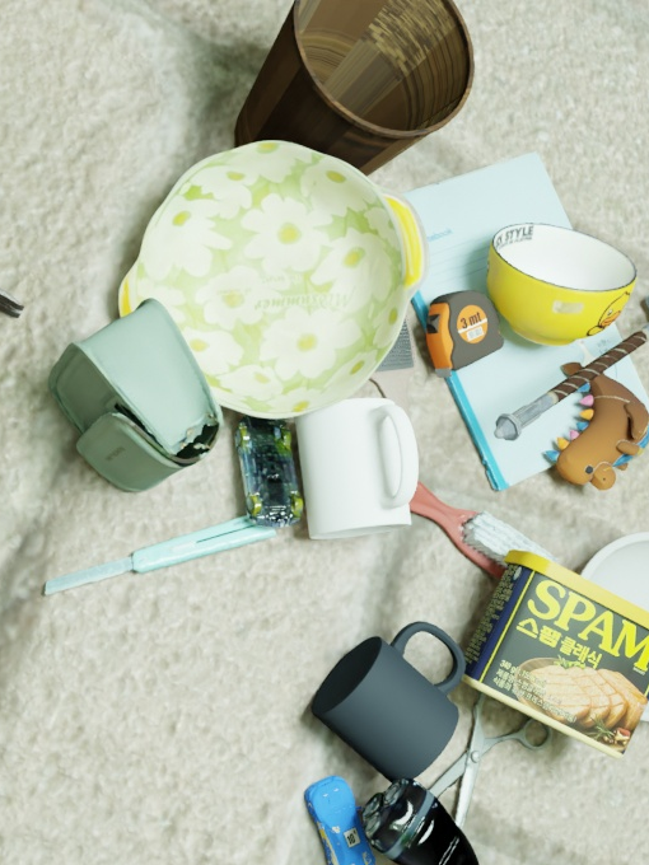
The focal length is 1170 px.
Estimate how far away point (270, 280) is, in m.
0.799
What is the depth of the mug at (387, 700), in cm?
82.7
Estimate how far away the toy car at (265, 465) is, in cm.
84.1
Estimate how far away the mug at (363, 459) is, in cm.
83.0
